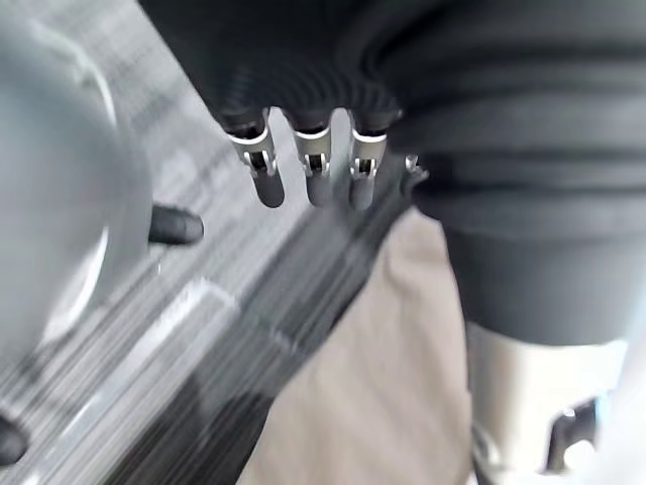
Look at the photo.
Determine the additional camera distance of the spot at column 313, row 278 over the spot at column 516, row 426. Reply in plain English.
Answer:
That's about 573 millimetres.
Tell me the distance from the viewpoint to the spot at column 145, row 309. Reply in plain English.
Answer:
Roughly 537 millimetres from the viewpoint.
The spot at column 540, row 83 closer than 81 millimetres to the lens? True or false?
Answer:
True.
